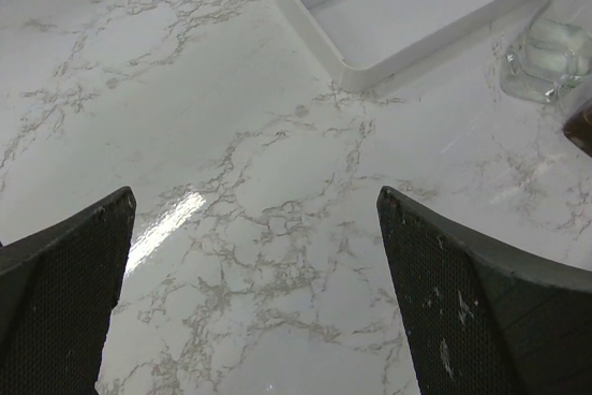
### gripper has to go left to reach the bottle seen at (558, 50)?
no

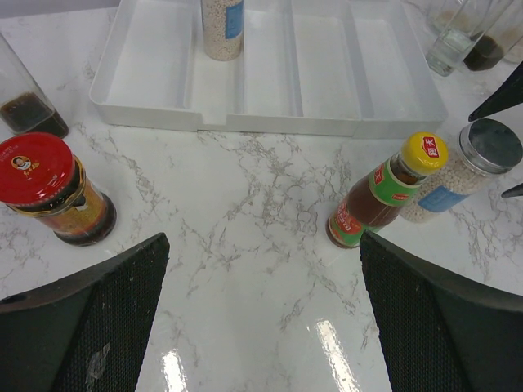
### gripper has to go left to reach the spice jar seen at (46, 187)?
yes

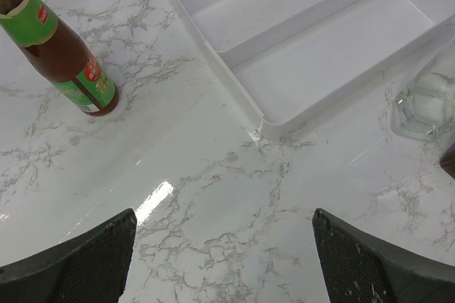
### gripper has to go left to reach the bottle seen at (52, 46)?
yes

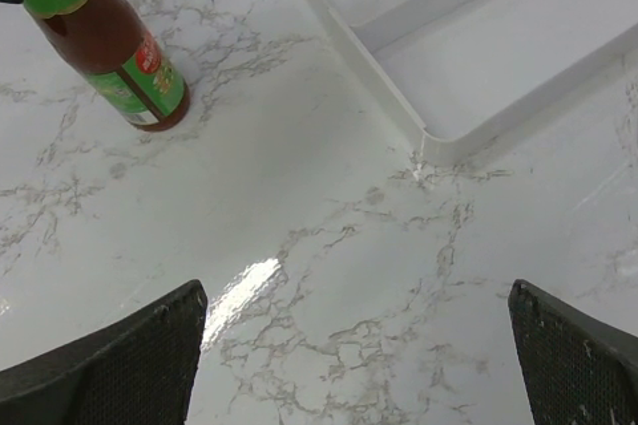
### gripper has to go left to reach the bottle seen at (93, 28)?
yes

